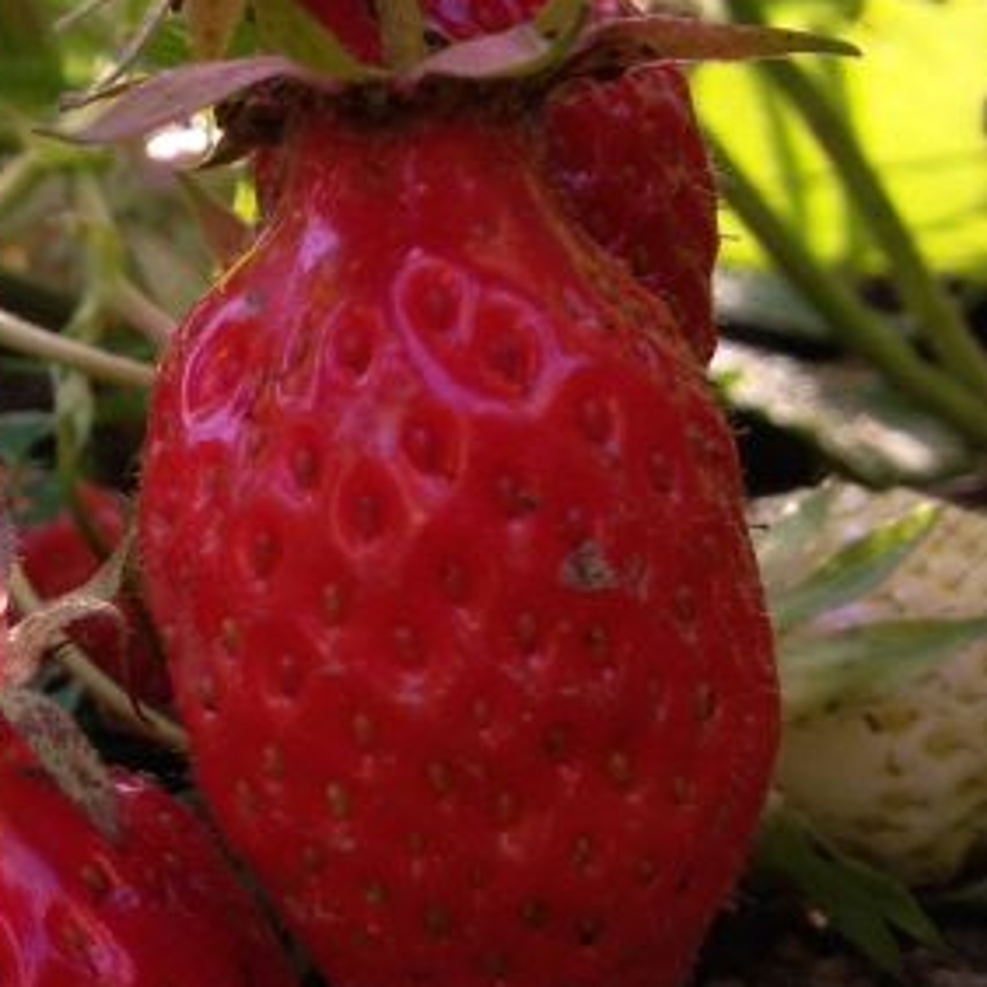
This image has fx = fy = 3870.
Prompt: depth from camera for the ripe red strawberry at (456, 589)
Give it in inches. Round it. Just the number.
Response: 6

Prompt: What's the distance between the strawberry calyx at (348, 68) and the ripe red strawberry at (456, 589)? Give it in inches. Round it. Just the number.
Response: 1

